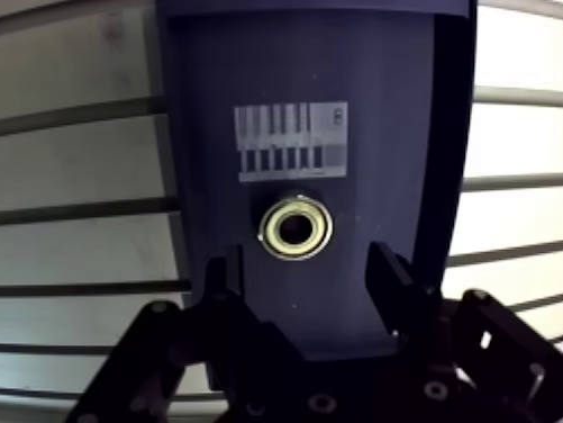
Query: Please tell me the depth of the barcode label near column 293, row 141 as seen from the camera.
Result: around 19.1 centimeters
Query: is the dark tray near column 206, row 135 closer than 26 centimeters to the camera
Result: yep
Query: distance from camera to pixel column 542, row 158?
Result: around 21.9 centimeters
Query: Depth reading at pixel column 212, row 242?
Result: around 20.9 centimeters
